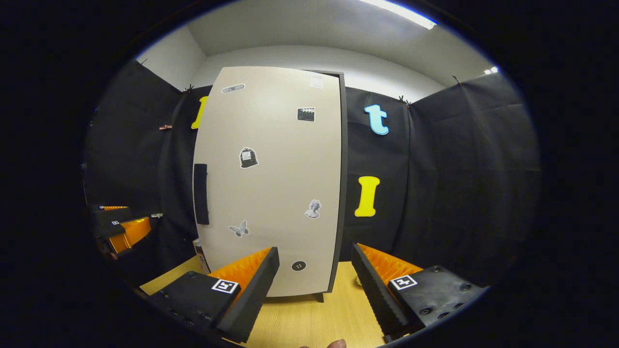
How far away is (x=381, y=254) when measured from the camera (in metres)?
0.107

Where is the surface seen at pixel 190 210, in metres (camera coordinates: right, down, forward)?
(-0.716, 0.221, 0.702)

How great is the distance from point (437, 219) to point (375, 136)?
2.392ft

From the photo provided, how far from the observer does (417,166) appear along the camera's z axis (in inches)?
34.73

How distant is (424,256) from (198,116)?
67.94 inches

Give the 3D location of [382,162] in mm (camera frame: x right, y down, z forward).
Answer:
(484, -115, 954)

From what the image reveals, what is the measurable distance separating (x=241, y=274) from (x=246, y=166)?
19.6cm

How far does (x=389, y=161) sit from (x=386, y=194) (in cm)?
25.9

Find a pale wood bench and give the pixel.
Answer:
[338,313]

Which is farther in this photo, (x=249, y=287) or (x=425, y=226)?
(x=425, y=226)

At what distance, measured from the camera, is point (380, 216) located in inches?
37.65

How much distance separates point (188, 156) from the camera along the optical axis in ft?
2.302

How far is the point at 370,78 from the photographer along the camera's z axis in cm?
104.5

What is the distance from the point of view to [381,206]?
37.59 inches

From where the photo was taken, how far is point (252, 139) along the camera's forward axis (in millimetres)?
245

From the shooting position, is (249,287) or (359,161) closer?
(249,287)

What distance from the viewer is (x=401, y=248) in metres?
0.869

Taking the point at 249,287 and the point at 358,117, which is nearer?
the point at 249,287
